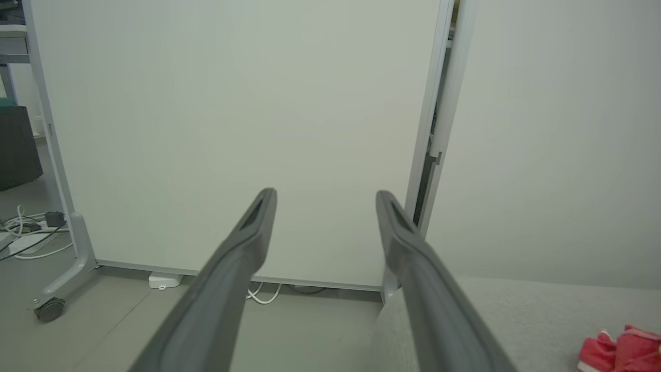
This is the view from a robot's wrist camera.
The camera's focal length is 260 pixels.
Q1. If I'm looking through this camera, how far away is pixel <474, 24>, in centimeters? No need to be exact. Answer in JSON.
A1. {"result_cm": 52}

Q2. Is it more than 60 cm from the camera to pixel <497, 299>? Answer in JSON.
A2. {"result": false}

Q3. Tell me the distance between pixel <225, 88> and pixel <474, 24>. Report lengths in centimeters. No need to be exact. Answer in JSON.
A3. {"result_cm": 57}

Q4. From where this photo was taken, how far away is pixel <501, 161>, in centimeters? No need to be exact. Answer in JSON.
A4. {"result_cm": 62}

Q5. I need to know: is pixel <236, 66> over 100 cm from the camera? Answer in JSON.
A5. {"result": false}

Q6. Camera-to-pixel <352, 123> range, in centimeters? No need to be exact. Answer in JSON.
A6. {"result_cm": 61}

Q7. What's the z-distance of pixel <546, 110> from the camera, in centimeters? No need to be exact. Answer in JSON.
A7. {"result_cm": 57}

